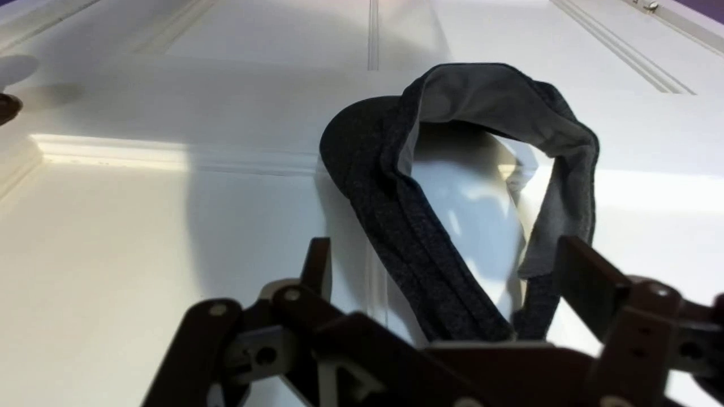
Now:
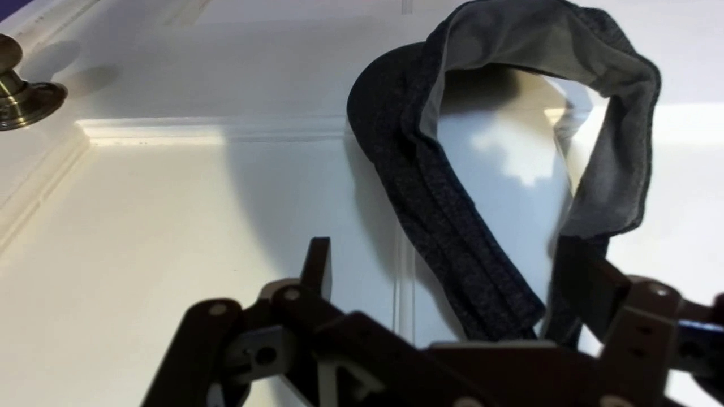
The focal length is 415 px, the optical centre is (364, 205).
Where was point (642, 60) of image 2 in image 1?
[584, 127]
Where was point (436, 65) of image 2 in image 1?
[413, 115]
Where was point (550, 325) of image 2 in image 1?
hidden
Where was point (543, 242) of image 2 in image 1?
[504, 280]
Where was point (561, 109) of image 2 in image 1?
[512, 166]
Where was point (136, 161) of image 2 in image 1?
[94, 180]
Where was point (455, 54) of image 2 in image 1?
[428, 107]
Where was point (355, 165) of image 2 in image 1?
[326, 201]
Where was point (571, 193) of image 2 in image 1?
[525, 238]
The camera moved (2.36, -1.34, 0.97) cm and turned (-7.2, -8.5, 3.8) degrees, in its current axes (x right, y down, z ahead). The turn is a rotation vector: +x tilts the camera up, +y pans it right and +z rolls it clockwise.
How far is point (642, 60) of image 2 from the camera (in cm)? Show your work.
Match in image 1: (584, 127)
Lens distortion: small
Corrected for the turn = (584, 127) rotated by (7.2, 8.5, -3.8) degrees = (672, 42)
Parallax in x = 672 - 642 = 30 px
Pixels from centre = 672 - 364 = 308 px
Depth = (focal length × move right - pixels from centre × move ahead) / parallax = (415 × 2.36 - 308 × 0.97) / 30 = (979.4 - 298.76) / 30 = 680.64 / 30 = 22.7 cm
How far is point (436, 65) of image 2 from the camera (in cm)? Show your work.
Match in image 1: (413, 115)
Lens distortion: small
Corrected for the turn = (413, 115) rotated by (7.2, 8.5, -3.8) degrees = (472, 50)
Parallax in x = 472 - 436 = 36 px
Pixels from centre = 472 - 364 = 108 px
Depth = (focal length × move right - pixels from centre × move ahead) / parallax = (415 × 2.36 - 108 × 0.97) / 36 = (979.4 - 104.76) / 36 = 874.64 / 36 = 24.3 cm
